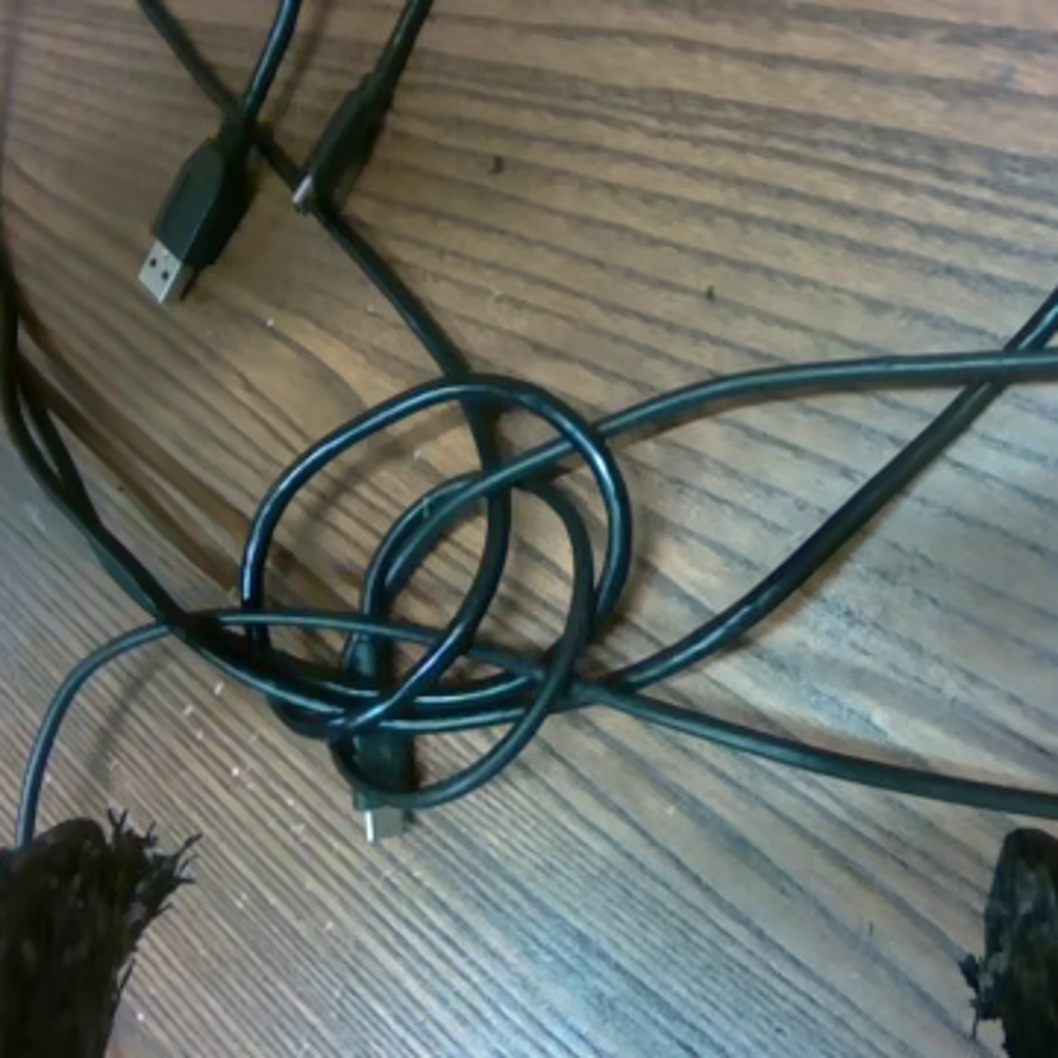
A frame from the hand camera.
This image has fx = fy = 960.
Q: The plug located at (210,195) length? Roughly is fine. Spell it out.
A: forty-two millimetres
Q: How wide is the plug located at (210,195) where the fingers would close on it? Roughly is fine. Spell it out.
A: eighteen millimetres
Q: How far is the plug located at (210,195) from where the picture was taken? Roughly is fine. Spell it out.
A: two hundred twenty-nine millimetres
